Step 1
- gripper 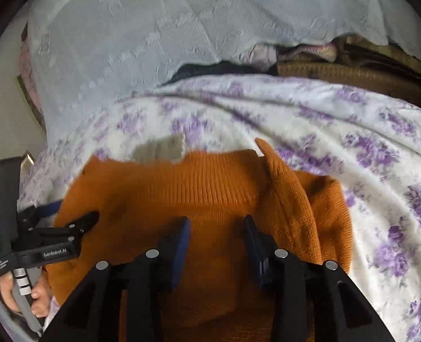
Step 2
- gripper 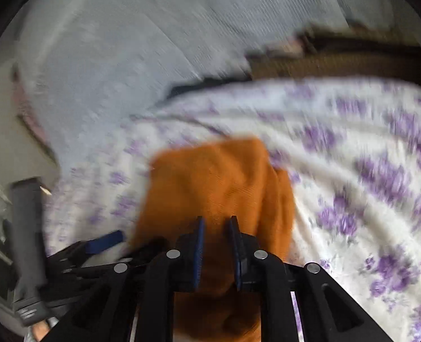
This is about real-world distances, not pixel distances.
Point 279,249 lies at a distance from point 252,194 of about 5 cm.
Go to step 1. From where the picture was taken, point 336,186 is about 9 cm away.
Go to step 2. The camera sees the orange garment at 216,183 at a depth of 15 cm.
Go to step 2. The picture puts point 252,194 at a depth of 15 cm.
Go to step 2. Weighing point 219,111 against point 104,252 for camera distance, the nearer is point 104,252.
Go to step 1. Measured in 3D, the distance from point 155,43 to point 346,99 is 49 cm.
